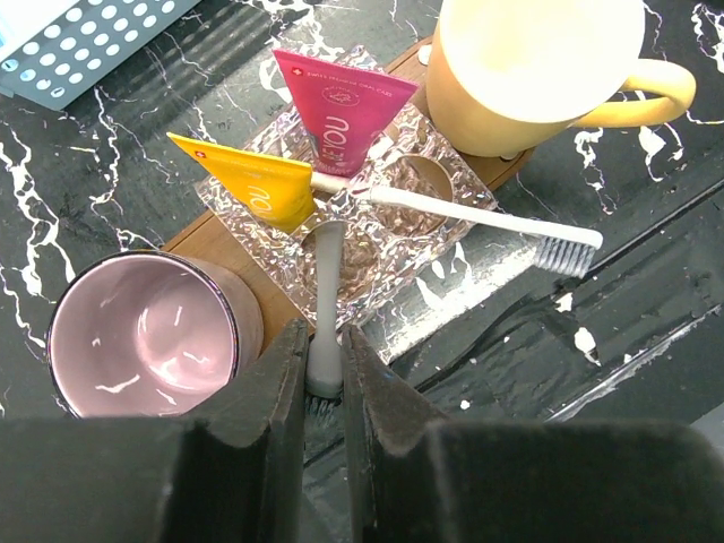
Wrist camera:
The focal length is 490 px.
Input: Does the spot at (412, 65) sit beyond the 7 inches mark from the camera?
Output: Yes
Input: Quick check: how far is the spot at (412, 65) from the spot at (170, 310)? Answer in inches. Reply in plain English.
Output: They're about 8.3 inches apart.
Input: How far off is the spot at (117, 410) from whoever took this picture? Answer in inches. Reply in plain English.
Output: I'd estimate 8.9 inches.
